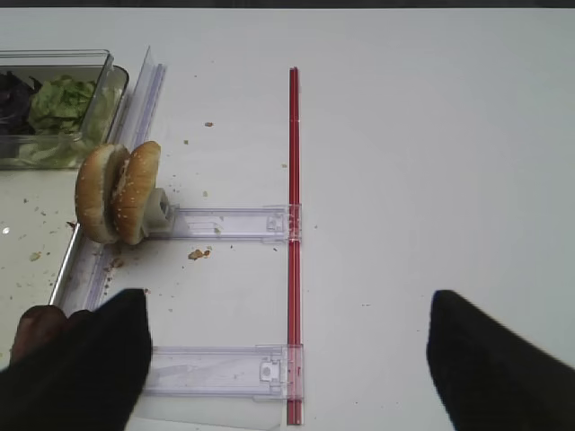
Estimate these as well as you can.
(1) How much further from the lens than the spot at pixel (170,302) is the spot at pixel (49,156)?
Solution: approx. 65mm
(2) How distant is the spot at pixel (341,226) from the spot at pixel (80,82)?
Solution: approx. 317mm
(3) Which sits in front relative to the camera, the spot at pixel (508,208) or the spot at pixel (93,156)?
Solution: the spot at pixel (93,156)
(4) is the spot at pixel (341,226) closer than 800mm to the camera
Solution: yep
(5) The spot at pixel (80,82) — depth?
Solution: approx. 469mm
